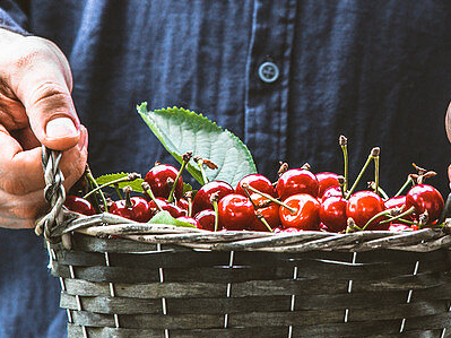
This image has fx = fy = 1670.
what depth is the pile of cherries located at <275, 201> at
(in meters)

Roughly 0.985 m.

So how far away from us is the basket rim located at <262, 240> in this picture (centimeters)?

Around 90.2 cm.

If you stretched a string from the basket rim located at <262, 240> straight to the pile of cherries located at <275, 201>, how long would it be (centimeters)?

They're about 8.5 cm apart.

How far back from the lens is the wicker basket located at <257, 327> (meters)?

It's roughly 0.938 m from the lens.

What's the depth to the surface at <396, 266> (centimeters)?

I'd say 94.1 cm.

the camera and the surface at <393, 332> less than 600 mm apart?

No

